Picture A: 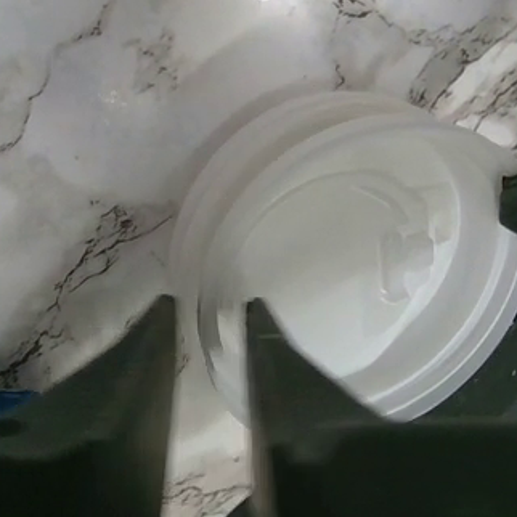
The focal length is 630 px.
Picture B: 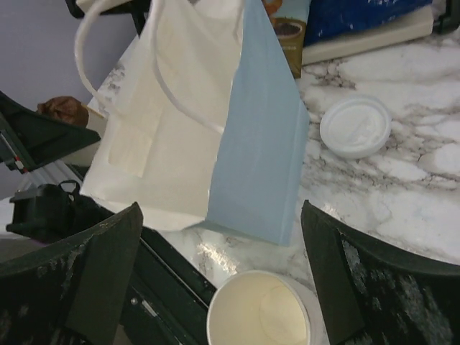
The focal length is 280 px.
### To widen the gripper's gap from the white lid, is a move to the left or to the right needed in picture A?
left

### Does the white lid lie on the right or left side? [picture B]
right

